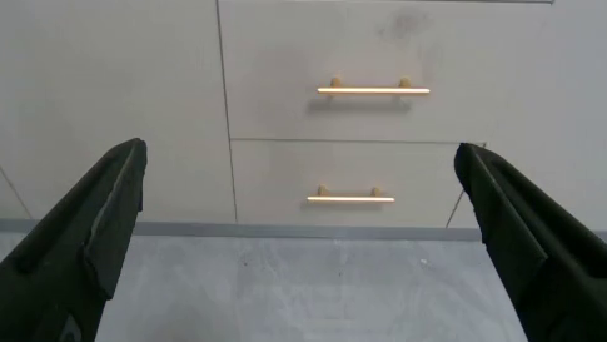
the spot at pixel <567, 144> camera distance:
68.3 centimetres
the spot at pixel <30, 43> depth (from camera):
51.0 centimetres
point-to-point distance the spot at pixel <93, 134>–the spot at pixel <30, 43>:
16.2 centimetres
